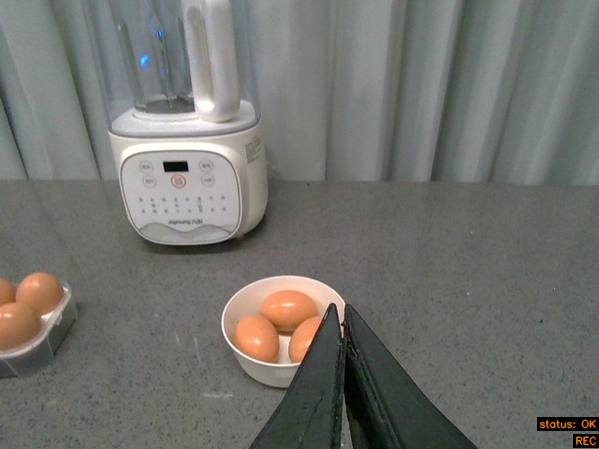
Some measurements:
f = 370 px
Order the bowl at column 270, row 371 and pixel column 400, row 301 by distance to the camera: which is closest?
bowl at column 270, row 371

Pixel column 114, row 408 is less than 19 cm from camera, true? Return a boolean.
False

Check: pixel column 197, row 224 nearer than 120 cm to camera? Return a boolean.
True

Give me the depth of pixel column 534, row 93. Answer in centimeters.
69.3

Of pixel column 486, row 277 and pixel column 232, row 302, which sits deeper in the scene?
pixel column 486, row 277

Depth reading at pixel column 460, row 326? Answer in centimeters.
40.2

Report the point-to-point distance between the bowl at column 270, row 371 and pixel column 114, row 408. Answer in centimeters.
14.1

